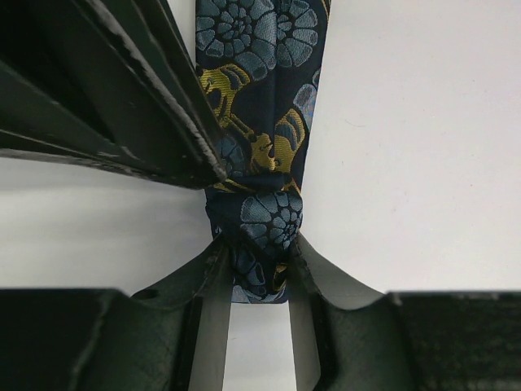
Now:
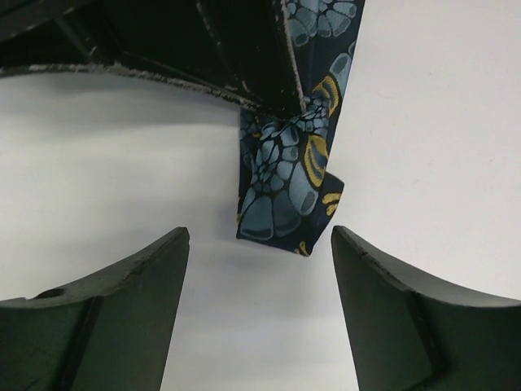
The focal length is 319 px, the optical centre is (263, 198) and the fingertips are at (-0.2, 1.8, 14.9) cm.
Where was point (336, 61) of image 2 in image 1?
[300, 93]
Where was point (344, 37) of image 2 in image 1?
[307, 66]
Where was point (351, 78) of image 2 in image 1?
[317, 108]
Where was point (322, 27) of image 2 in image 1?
[282, 56]
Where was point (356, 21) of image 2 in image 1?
[318, 49]
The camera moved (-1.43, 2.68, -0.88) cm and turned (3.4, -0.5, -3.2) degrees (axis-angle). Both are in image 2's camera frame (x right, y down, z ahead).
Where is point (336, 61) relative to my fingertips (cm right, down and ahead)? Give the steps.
Same point in image 1: (300, 93)
Lens distortion: small
Corrected for the turn = (300, 93) rotated by (-3.4, 0.5, 3.2) degrees = (307, 116)
Shift in y = 116 - 61 = 55 px
Pixels from centre = 116 - 198 = -82 px
Depth = (focal length · move down - pixels from centre · move ahead) / shift = (319 · 2.68 - (-82) · (-0.88)) / 55 = (854.92 - 72.16) / 55 = 782.76 / 55 = 14.2 cm
Right of the camera = (x - centre x) · depth / focal length = (336 - 263) · 14.2 / 319 = 3.2 cm
Down from the camera = (y - centre y) · depth / focal length = (61 - 198) · 14.2 / 319 = -6.1 cm
From the fingertips = (right, down, depth) - fingertips = (3.2, -6.1, 14.2) - (-0.2, 1.8, 14.9) = (3.4, -7.9, -0.7) cm
Would closing now pinch that exact spot? no
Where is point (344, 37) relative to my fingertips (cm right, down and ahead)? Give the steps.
Same point in image 1: (307, 66)
Lens distortion: small
Corrected for the turn = (307, 66) rotated by (-3.4, 0.5, 3.2) degrees = (315, 90)
Shift in y = 90 - 37 = 53 px
Pixels from centre = 90 - 198 = -108 px
Depth = (focal length · move down - pixels from centre · move ahead) / shift = (319 · 2.68 - (-108) · (-0.88)) / 53 = (854.92 - 95.04) / 53 = 759.88 / 53 = 14.3 cm
Right of the camera = (x - centre x) · depth / focal length = (344 - 263) · 14.3 / 319 = 3.6 cm
Down from the camera = (y - centre y) · depth / focal length = (37 - 198) · 14.3 / 319 = -7.2 cm
From the fingertips = (right, down, depth) - fingertips = (3.6, -7.2, 14.3) - (-0.2, 1.8, 14.9) = (3.8, -9.0, -0.6) cm
Would closing now pinch that exact spot? no
